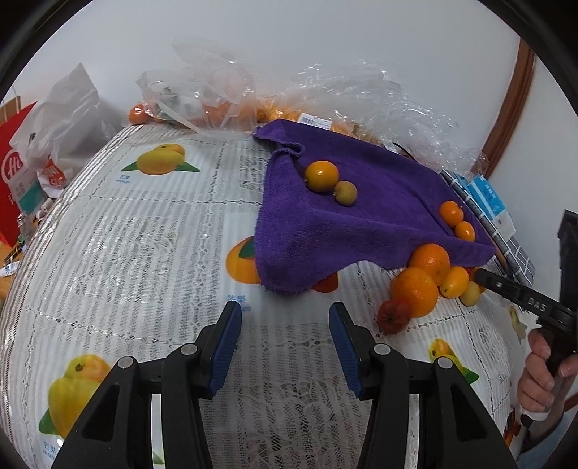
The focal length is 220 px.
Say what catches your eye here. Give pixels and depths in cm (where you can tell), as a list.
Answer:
- small red fruit (394, 316): 13.0 cm
- red bag (11, 173)
- white bag (69, 112)
- purple towel (361, 224): 15.1 cm

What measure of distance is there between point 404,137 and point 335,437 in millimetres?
527

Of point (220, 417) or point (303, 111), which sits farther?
point (303, 111)

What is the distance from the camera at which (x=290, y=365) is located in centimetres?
11.3

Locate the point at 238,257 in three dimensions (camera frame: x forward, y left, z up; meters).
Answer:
(0.153, 0.032, -0.005)

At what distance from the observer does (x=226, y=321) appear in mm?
95

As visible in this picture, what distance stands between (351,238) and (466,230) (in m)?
0.222

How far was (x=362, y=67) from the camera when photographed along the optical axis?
0.330 m

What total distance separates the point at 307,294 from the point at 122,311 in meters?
0.121

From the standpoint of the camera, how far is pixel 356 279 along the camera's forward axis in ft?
0.549

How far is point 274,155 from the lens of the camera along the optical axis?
18.5cm

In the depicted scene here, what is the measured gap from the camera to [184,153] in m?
0.224

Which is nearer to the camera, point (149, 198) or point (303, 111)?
point (149, 198)

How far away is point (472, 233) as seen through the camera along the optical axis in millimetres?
231

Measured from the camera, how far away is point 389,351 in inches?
2.86

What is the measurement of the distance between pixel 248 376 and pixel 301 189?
0.128 m

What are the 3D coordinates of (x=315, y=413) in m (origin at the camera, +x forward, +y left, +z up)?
(0.095, -0.016, -0.087)

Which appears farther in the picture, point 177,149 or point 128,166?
point 177,149
